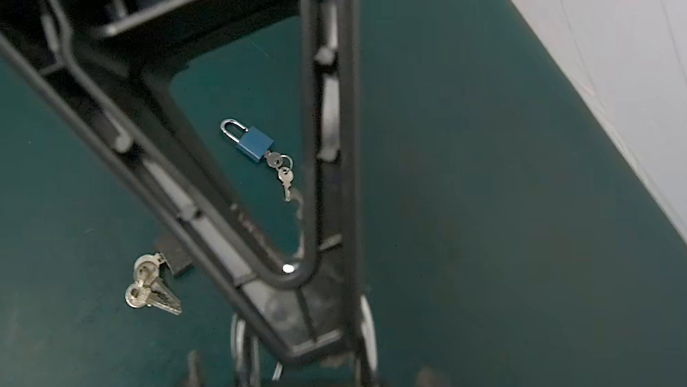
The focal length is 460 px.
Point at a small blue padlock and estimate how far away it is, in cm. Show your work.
Pixel: (252, 141)
Endpoints: (223, 120), (266, 152)
Size in pixels = sqrt((266 - 223)^2 + (152 - 120)^2) = 54 px
Real size ≈ 5.1 cm
Depth = focal length * real size / size in pixels = 460 * 5.1 / 54 = 43.4 cm
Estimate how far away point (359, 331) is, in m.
0.08
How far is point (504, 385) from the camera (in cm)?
37.0
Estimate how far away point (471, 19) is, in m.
0.64
